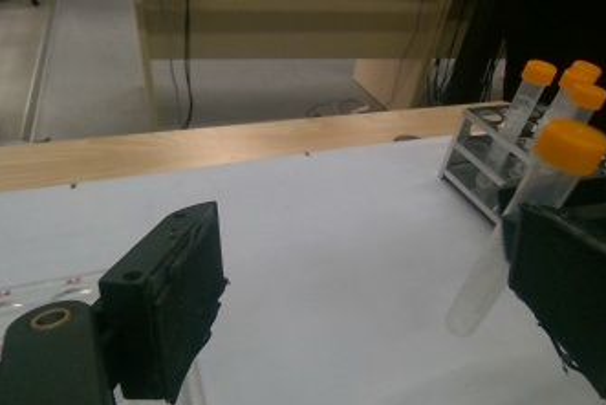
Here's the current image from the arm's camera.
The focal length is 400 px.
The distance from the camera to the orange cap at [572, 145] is 0.13 meters.
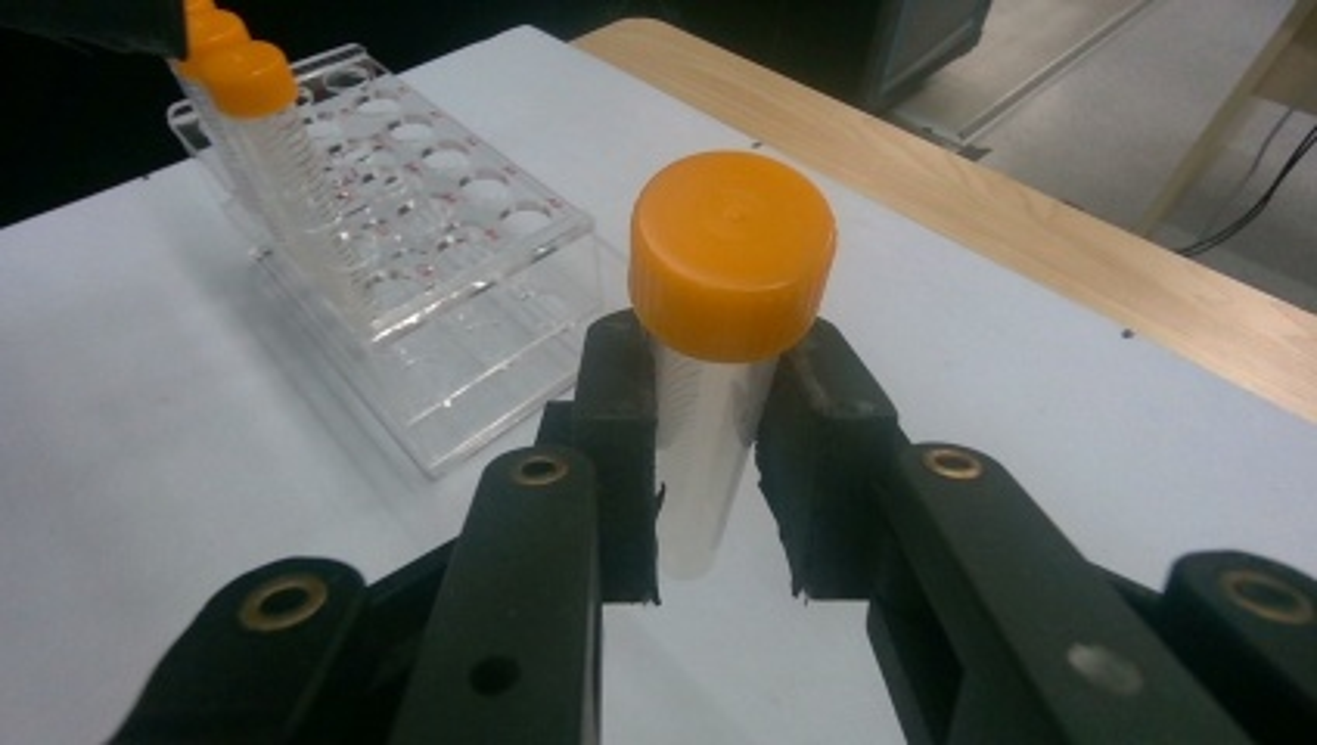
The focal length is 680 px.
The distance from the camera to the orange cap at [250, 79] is 0.17 meters.
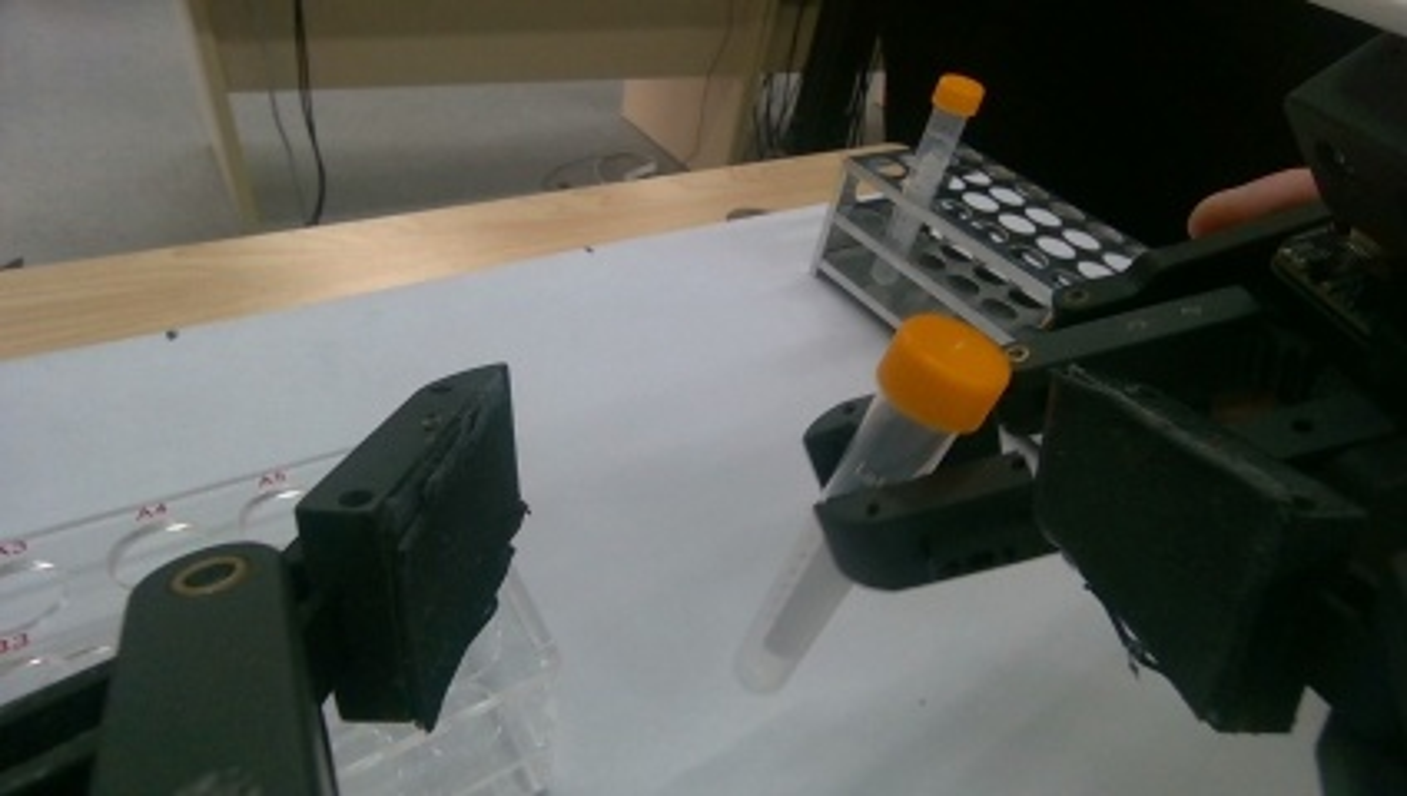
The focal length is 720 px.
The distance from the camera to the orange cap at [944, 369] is 0.12 meters.
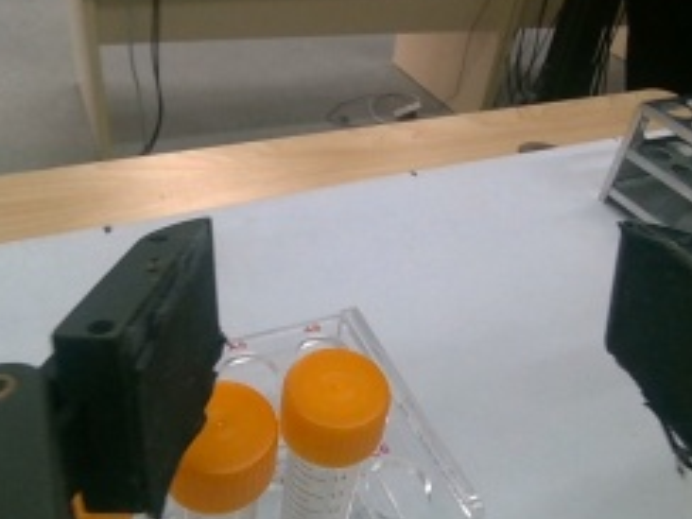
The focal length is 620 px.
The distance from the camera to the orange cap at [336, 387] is 0.12 meters.
